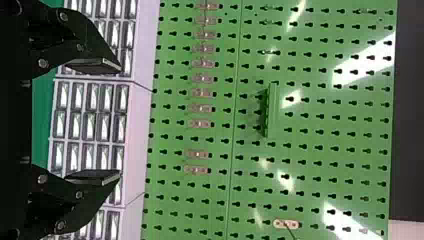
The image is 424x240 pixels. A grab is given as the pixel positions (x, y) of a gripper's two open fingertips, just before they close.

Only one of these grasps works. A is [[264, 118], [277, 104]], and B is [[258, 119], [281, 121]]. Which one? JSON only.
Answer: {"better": "B", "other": "too_narrow"}

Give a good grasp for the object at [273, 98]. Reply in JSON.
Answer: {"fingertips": [[262, 112], [278, 113]]}

